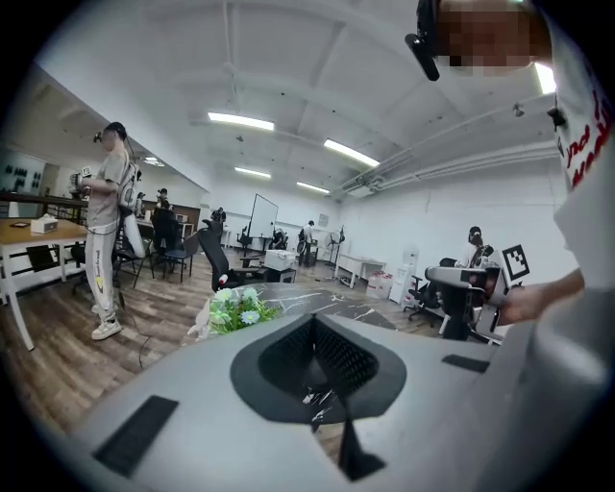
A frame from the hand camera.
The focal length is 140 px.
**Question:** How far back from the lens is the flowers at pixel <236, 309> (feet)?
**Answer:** It's about 0.8 ft away.

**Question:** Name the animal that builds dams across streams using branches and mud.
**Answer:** The beaver

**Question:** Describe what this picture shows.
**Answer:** A fisheye view of a white-walled workshop or office with a wooden floor, where several people stand among tables, chairs and equipment, with a grey device in the foreground.

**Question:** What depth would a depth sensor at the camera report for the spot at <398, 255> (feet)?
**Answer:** Around 10.7 ft.

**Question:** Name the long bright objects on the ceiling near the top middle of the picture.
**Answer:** They are ceiling lights.

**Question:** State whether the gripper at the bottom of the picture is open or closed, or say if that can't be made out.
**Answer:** It can't be clearly made out whether the gripper is open or closed.

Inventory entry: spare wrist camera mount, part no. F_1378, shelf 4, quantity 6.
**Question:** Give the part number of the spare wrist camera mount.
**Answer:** F_1378

